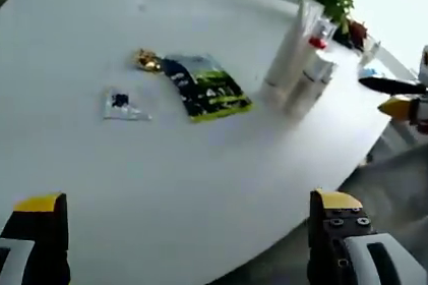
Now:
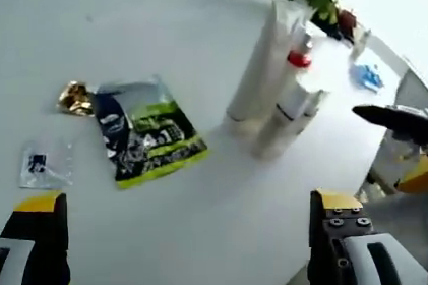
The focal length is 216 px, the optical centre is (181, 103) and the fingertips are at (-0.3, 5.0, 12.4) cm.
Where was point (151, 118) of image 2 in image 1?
[209, 79]
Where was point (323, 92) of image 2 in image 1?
[336, 64]
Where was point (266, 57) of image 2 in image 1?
[295, 39]
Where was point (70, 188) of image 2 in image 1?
[149, 122]
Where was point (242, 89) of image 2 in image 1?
[279, 59]
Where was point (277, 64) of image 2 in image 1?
[302, 41]
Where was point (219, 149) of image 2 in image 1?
[260, 104]
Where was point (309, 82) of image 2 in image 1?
[324, 57]
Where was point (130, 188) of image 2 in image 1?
[200, 123]
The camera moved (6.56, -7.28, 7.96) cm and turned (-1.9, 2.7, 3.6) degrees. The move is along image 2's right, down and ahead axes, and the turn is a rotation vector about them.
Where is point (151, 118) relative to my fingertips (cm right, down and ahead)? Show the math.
Match in image 1: (209, 79)
Lens distortion: small
Corrected for the turn = (209, 79) rotated by (1.9, -2.7, -3.6) degrees = (197, 70)
Shift in y = 70 - 118 = -48 px
Pixels from centre = 70 - 103 = -33 px
Depth = (focal length * move down - pixels from centre * move ahead) / shift = (216 * (-7.28) - (-33) * 7.96) / (-48) = (-1572.48 - (-262.68)) / (-48) = -1309.8 / (-48) = 27.3 cm
Right of the camera = (x - centre x) * depth / focal length = (151 - 181) * 27.3 / 216 = -3.8 cm
Down from the camera = (y - centre y) * depth / focal length = (118 - 103) * 27.3 / 216 = 1.9 cm
Offset = (right, down, depth) - fingertips = (-3.8, 1.9, 27.3) - (-0.3, 5.0, 12.4) = (-3.5, -3.1, 14.9) cm
Would the fingertips close on that exact spot? no
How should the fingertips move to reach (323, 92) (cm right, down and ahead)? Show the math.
Match in image 1: (336, 64)
Lens distortion: too large to triangulate
Depth: about 20.4 cm
Right of the camera: about 15.9 cm
Down from the camera: about -1.2 cm
Offset = (right, down, depth) - fingertips = (15.9, -1.2, 20.4) - (-0.3, 5.0, 12.4) = (16.2, -6.2, 8.0) cm
Would the fingertips close on that exact spot? no
